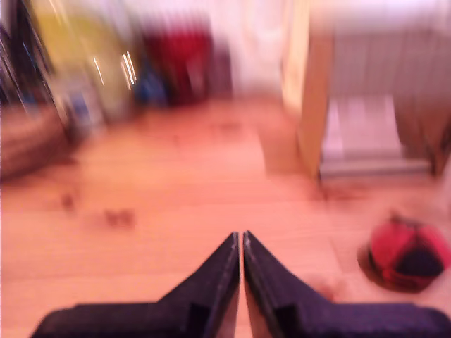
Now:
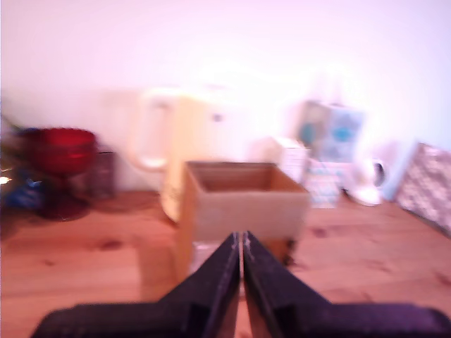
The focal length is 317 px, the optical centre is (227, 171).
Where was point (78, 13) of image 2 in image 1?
out of view
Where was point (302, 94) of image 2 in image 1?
out of view
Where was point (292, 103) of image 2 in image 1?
out of view
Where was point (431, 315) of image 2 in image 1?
on the gripper
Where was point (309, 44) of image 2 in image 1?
out of view
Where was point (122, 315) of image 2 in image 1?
on the gripper
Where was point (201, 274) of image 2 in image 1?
on the gripper
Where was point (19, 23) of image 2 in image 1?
out of view
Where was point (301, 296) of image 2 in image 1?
on the gripper
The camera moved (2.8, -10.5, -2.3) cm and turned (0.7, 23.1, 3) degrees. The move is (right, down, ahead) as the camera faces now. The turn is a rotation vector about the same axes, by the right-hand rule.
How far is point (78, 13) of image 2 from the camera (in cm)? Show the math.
Match in image 1: out of view, so can't triangulate
Estimated depth ≈ 54.0 cm
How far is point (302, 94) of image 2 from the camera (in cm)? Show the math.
Match in image 1: out of view, so can't triangulate
Estimated depth ≈ 70.4 cm
